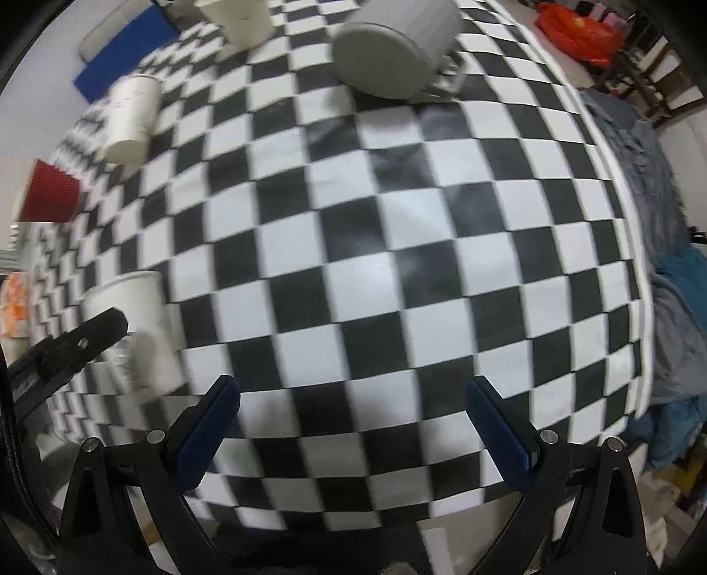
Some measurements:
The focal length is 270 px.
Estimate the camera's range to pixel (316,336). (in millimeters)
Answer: approx. 182 millimeters
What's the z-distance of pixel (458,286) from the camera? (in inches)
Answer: approx. 6.8 inches
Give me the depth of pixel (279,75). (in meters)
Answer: approx. 0.189 meters
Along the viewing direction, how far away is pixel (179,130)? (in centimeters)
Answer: approx. 20.0 centimeters
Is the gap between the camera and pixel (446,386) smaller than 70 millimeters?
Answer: nope
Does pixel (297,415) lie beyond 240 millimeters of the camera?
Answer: nope
